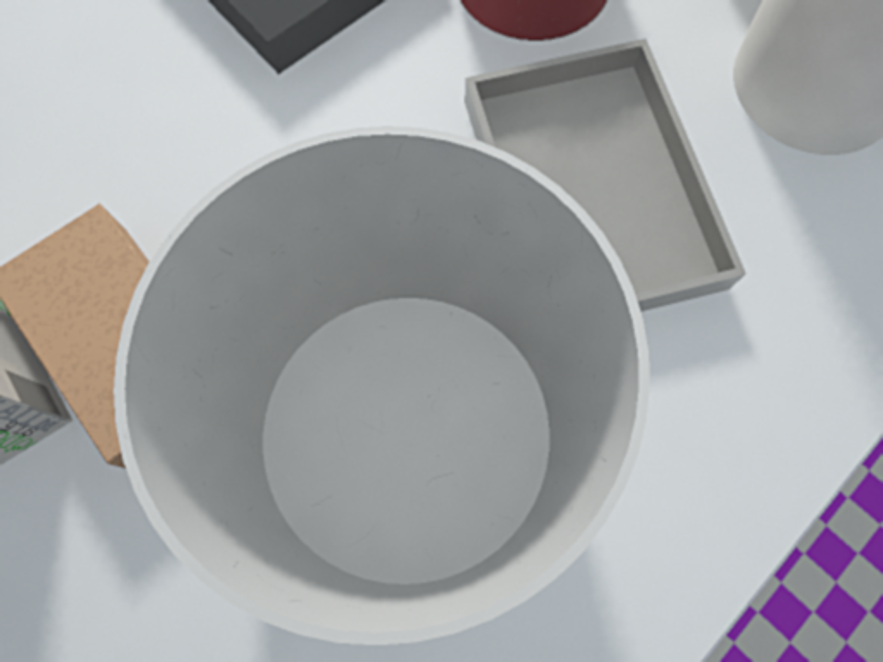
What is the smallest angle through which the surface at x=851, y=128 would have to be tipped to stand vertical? 4°
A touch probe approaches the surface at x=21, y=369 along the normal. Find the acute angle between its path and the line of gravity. 90°
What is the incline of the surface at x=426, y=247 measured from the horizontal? 87°
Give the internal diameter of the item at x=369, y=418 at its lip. 5.9 inches
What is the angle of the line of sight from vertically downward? 18°
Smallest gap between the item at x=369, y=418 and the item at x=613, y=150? 0.4 inches
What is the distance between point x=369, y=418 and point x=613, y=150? 7.8 inches
